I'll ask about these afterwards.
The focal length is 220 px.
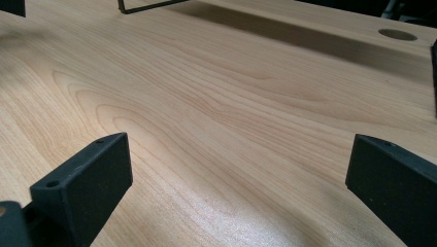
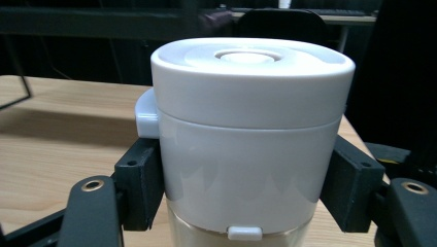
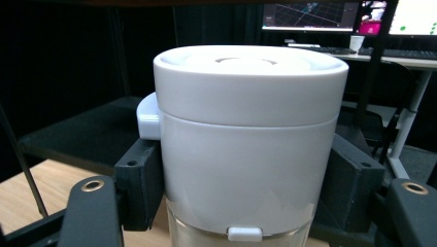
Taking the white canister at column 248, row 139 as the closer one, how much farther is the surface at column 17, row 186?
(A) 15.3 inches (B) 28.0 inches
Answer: A
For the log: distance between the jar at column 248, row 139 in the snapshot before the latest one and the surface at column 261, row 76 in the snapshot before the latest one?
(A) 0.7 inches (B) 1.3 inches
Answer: A
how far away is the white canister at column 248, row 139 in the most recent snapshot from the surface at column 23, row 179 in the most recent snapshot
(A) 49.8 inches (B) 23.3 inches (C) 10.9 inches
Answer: B
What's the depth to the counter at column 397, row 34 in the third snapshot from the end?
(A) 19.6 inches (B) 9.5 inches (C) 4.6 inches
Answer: A
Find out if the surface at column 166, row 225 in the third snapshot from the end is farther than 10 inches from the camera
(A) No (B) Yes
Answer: A
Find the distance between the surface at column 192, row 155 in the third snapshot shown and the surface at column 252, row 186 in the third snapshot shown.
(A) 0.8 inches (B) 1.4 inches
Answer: A
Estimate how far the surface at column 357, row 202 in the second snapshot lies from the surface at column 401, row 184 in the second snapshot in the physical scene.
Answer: 0.5 inches
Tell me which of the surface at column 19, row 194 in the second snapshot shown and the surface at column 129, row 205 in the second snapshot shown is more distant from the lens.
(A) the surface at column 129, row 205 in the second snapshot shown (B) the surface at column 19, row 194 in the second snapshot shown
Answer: B
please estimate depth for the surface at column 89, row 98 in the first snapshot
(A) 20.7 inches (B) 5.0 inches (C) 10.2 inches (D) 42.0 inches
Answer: C
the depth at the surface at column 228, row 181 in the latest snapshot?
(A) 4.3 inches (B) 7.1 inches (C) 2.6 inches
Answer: C
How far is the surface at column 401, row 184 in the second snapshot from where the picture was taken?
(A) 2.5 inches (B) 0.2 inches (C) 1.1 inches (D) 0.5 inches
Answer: A
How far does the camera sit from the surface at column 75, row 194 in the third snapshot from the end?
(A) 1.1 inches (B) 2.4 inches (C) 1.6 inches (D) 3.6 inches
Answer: B
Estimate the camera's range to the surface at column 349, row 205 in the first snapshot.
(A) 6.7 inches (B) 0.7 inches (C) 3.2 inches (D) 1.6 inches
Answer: A
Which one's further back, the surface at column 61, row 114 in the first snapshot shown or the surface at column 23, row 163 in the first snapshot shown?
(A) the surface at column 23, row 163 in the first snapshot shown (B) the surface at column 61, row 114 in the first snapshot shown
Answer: B
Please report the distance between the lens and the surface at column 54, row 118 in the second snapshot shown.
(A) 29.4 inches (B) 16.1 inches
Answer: B
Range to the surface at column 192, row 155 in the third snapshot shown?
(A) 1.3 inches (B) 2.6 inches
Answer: B
